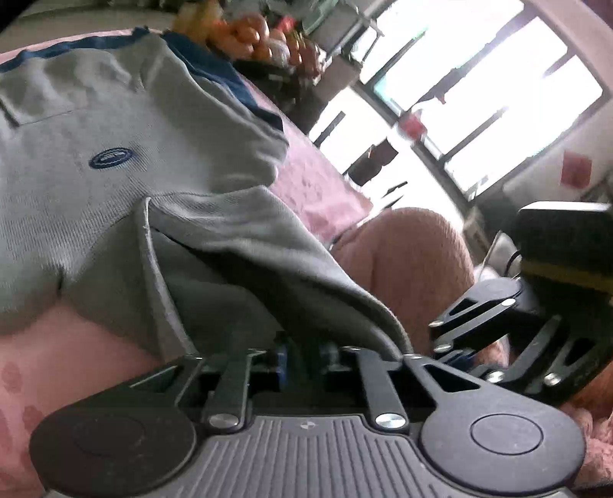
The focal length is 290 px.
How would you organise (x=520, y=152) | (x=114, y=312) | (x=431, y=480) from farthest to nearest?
(x=520, y=152) → (x=114, y=312) → (x=431, y=480)

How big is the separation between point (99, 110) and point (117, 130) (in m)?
0.05

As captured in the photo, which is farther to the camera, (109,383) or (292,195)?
(292,195)

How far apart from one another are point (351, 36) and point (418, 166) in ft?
4.39

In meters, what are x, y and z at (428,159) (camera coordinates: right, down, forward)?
(1.193, -1.100, 2.534)

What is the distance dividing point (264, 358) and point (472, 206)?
3031mm

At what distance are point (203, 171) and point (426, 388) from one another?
0.999ft

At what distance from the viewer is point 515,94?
1.77 metres

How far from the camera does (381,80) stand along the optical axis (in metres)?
2.38

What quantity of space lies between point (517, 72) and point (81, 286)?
10.346ft

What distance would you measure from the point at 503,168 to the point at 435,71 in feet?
3.85

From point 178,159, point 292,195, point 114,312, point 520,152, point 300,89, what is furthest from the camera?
point 520,152

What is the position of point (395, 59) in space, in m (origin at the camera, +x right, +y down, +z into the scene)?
(0.847, -2.070, 2.163)

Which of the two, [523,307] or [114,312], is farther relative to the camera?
[114,312]

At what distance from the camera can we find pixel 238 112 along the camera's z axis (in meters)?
0.35

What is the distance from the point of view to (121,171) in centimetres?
22.7

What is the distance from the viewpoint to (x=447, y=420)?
0.184ft

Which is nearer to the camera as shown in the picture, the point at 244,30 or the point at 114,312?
the point at 114,312

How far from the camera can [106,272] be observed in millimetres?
174

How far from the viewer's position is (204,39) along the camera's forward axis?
390mm

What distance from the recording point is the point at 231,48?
0.42 metres

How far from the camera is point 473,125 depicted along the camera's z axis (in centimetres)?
218.5

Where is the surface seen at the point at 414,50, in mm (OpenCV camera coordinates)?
(1019, -2134, 2032)
